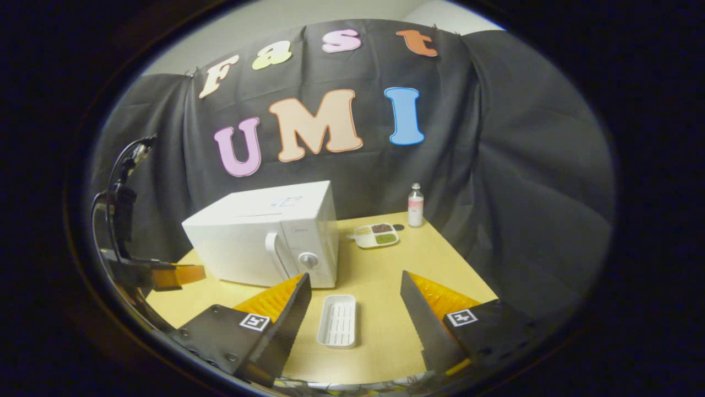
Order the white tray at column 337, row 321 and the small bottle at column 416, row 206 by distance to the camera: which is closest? the white tray
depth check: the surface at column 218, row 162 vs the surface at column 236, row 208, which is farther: the surface at column 218, row 162
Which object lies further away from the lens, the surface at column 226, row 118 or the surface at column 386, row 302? the surface at column 226, row 118
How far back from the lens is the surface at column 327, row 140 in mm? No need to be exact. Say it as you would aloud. six hundred sixty-one millimetres
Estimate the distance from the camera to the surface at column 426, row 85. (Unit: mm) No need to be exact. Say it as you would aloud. five hundred sixty-five millimetres
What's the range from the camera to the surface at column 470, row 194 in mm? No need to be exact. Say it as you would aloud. seven hundred seventy-six millimetres
